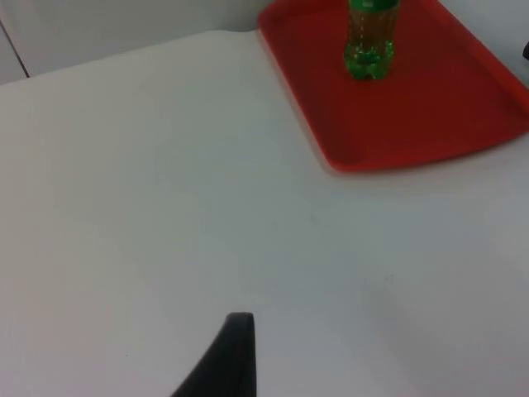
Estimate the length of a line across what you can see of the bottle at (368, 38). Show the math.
Real span ~ 5.4 cm
Edges: (347, 37), (393, 40)
Span in the image = sqrt((393 - 347)**2 + (40 - 37)**2) = 46 px
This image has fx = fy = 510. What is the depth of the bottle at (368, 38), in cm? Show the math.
Depth = focal length * real span / span in the image = 510 * 5.4 / 46 = 59.9 cm
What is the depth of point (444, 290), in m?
0.448
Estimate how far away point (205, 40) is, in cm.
73.7
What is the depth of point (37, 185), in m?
0.566
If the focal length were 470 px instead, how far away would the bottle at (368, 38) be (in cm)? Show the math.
Depth = focal length * real span / span in the image = 470 * 5.4 / 46 = 55.2 cm
